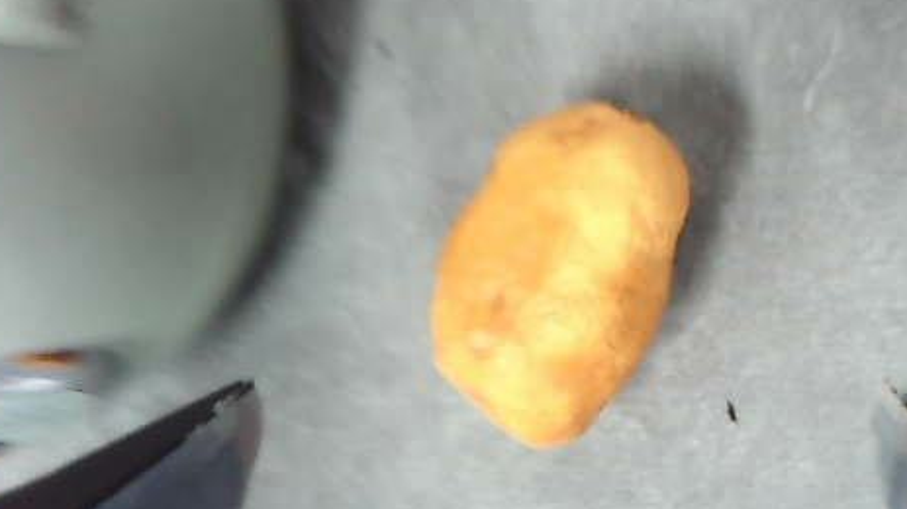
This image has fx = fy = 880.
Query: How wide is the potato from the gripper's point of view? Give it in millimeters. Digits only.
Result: 60
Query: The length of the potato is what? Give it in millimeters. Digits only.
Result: 85
